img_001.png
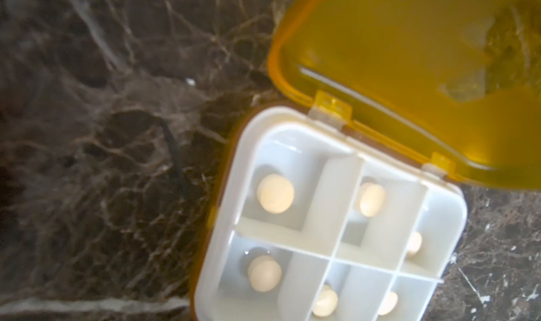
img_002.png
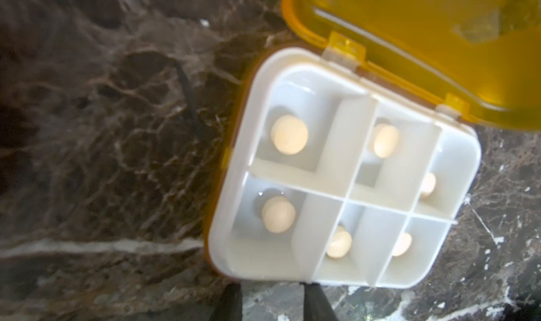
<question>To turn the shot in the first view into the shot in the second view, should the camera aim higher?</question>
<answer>no</answer>
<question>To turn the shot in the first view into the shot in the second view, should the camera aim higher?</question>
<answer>no</answer>
